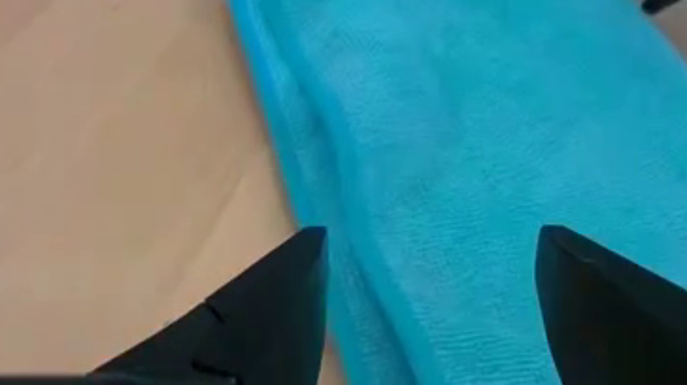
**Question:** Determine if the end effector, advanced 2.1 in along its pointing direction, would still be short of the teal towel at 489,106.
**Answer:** yes

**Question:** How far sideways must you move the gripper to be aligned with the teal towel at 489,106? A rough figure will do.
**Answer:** It's 3 cm right.

